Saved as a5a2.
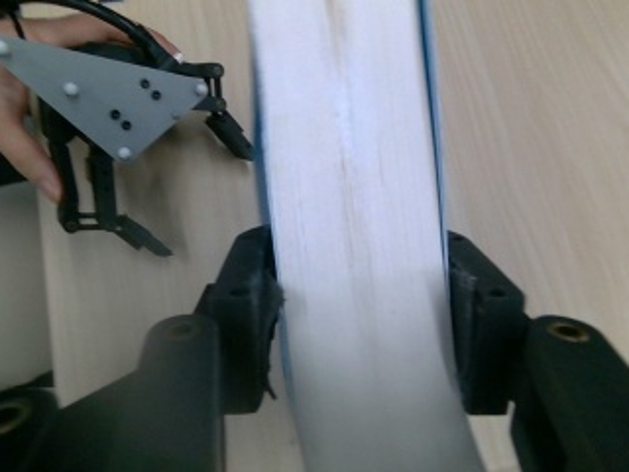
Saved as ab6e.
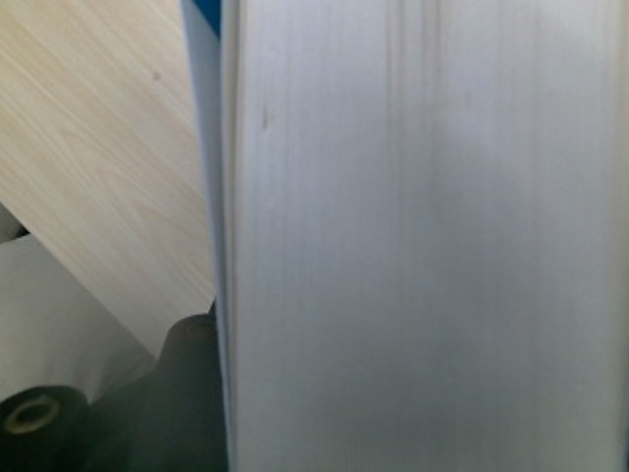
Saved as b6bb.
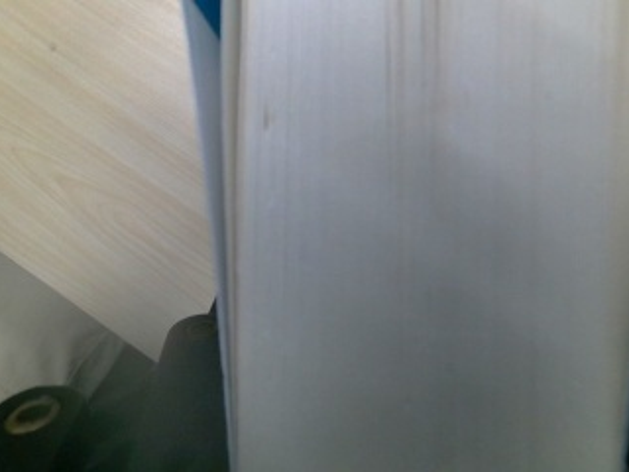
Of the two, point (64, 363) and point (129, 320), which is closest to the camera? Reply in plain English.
Point (129, 320), I think.
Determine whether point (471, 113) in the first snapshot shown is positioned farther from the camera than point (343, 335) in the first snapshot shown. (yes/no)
Yes.
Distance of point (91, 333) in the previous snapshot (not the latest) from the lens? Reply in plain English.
It's about 39.0 centimeters away.
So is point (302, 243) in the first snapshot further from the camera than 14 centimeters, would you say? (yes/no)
No.
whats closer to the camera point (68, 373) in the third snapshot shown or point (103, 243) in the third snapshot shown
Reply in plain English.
Point (103, 243) in the third snapshot shown is closer to the camera.
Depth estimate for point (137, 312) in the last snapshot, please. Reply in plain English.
Somewhere near 31.5 centimeters.
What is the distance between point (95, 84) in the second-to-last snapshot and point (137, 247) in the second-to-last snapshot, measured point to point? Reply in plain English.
I get 12.8 centimeters.
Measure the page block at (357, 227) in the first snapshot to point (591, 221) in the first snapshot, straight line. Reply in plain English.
Somewhere around 34.1 centimeters.
